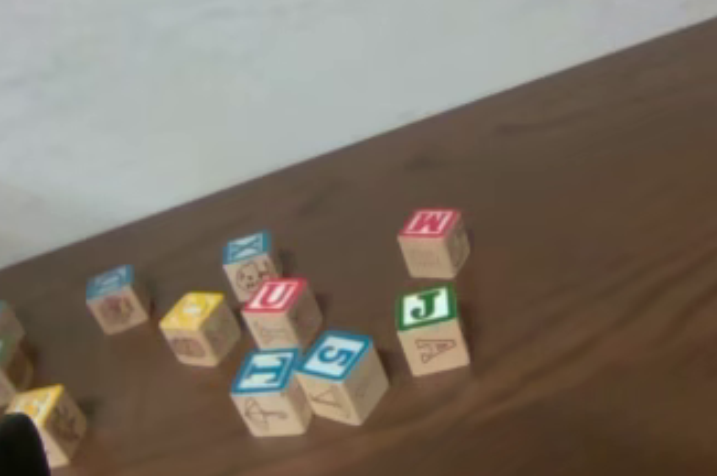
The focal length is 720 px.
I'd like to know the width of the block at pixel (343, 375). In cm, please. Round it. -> Around 4 centimetres, I'd say.
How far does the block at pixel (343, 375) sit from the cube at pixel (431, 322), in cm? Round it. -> I'd say 5 centimetres.
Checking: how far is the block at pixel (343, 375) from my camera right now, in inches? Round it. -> 13 inches, roughly.
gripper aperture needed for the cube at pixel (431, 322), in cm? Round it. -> My estimate is 3 centimetres.
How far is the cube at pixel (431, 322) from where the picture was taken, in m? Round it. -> Depth: 0.34 metres.
